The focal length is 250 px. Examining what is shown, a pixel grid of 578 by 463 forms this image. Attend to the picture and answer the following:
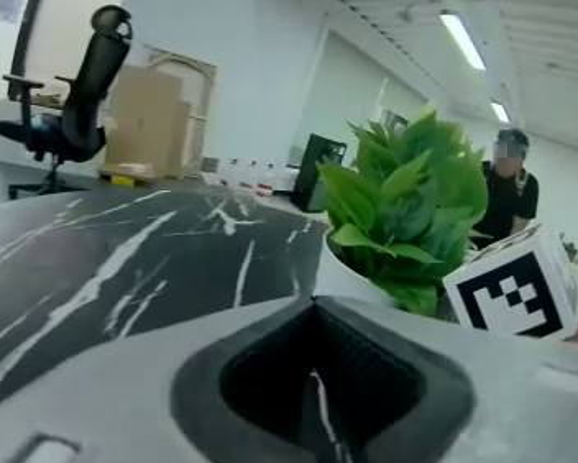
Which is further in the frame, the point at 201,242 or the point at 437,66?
the point at 437,66

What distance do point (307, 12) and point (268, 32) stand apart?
65.2 cm

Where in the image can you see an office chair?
[86, 100]

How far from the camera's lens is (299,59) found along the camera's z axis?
2.70m

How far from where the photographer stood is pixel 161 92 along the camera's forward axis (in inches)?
80.55

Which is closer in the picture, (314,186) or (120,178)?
(120,178)

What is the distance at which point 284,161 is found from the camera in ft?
11.18

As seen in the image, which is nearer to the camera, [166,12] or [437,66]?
[166,12]

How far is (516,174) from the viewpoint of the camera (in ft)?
3.56

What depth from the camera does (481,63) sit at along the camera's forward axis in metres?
1.92

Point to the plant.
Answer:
[408, 199]

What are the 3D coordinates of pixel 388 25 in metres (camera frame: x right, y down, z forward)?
(1.401, -2.921, 2.597)

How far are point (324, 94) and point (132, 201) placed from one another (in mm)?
3565

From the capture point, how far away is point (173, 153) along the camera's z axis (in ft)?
7.74

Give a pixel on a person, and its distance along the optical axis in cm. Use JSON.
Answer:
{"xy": [509, 192], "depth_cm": 113.2}

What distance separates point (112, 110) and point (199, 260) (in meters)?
2.45

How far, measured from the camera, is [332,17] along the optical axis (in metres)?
2.53

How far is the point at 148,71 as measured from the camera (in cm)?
190.7

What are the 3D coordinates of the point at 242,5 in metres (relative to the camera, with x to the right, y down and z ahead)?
(-0.582, -2.402, 1.994)

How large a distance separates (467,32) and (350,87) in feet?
6.95
